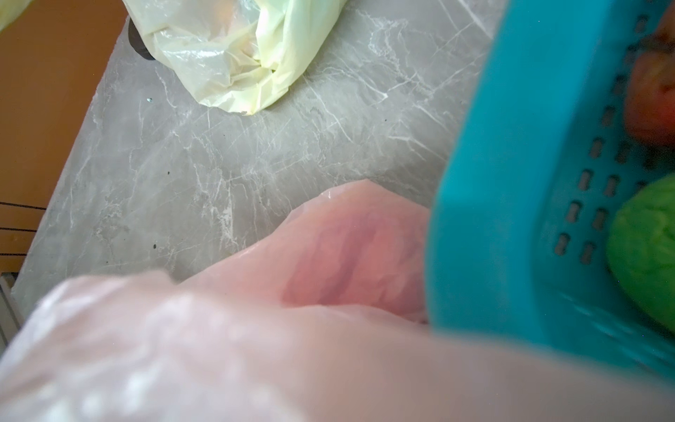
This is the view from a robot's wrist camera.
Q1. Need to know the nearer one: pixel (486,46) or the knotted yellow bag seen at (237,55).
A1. Pixel (486,46)

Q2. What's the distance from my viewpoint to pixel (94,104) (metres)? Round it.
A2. 0.35 m

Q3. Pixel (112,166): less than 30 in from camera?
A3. Yes

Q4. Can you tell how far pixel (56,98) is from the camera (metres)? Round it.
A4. 0.36 m

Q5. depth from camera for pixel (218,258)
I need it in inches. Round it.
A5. 8 in

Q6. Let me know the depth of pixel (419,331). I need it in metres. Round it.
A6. 0.10 m

